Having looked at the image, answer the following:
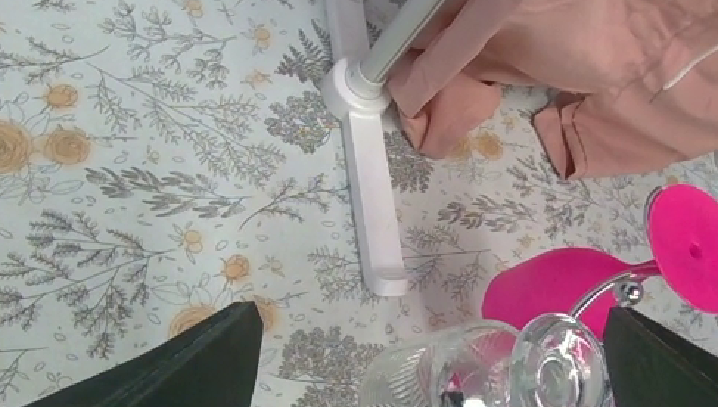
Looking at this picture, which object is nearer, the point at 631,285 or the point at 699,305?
the point at 631,285

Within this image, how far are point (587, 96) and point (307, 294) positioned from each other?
0.34m

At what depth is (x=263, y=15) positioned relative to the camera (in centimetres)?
57.4

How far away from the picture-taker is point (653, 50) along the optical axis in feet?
1.74

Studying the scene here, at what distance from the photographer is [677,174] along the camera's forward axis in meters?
0.70

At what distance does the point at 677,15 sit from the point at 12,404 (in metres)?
0.55

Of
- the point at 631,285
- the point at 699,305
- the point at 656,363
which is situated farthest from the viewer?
the point at 699,305

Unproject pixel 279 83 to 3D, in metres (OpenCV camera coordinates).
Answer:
(-0.065, -0.101, 0.555)

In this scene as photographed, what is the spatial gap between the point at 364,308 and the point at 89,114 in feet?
0.81

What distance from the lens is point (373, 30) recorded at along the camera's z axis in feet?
2.01

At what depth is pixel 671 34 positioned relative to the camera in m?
0.52

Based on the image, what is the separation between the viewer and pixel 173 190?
19.21 inches

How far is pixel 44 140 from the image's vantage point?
0.47m

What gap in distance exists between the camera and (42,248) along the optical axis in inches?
17.46

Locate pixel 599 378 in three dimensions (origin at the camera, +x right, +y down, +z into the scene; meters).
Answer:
(0.100, 0.073, 0.250)

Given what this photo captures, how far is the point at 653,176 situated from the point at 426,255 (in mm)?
319

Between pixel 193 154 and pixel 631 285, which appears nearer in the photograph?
pixel 631 285

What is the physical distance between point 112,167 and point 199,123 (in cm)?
7.3

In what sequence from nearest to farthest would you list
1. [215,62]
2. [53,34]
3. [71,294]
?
[71,294] → [53,34] → [215,62]

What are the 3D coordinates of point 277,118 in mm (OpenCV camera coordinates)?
(-64, -69, 541)

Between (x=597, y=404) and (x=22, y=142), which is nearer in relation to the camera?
(x=597, y=404)

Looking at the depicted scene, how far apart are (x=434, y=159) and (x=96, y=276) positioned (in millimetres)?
293

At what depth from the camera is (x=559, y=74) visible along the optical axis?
521 mm
